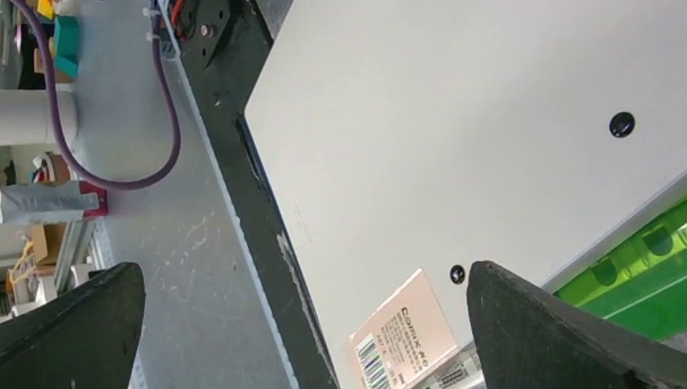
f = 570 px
Prompt: Is it pixel (x=71, y=62) or pixel (x=466, y=187) that's farther from the camera?
Response: Pixel (x=71, y=62)

Prompt: the depth at pixel (x=257, y=260), in millimeters?
Response: 422 millimetres

Prompt: What's the camera depth reading for pixel (x=338, y=244), in millimeters?
Response: 309 millimetres

Prompt: Given pixel (x=354, y=313) and pixel (x=430, y=100), return the one farther from the camera.
Response: Pixel (x=354, y=313)

Prompt: What's the depth to pixel (x=480, y=4), in millimeters?
Response: 229 millimetres

Prompt: What's the spatial distance between pixel (x=257, y=260) and pixel (x=338, y=244), in millimeters?
Response: 130 millimetres

